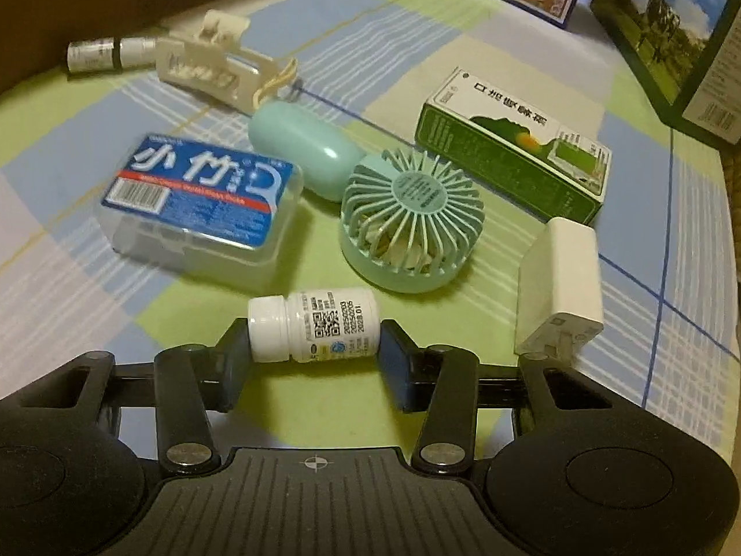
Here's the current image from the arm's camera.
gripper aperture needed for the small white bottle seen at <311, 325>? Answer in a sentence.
To fit around the small white bottle seen at <311, 325>, the fingers should spread 2.2 centimetres.
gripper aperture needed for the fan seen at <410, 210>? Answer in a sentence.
To fit around the fan seen at <410, 210>, the fingers should spread 5.9 centimetres.
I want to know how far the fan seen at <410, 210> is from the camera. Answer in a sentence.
The distance between the lens and the fan seen at <410, 210> is 17.2 centimetres.
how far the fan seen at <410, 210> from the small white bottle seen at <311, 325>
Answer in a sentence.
The distance of the fan seen at <410, 210> from the small white bottle seen at <311, 325> is about 6.9 centimetres.
